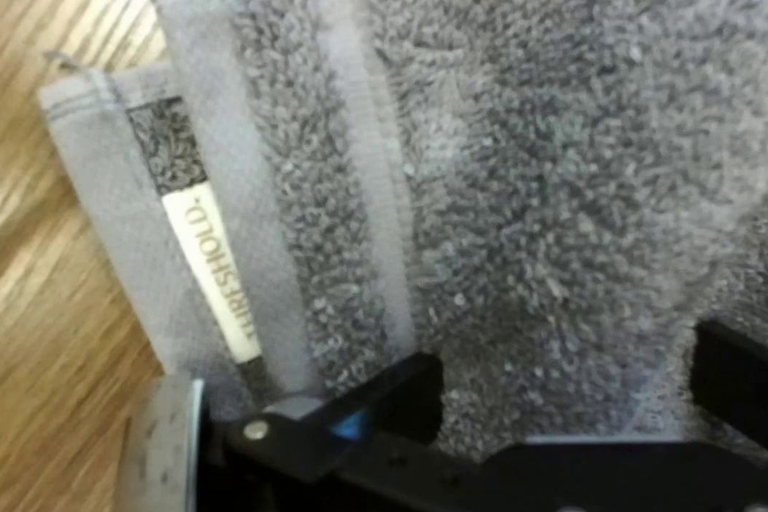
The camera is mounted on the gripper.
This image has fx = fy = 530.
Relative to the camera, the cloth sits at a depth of 11.8cm.
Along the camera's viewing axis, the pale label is 11.6cm out.
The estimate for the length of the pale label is 4.1cm.
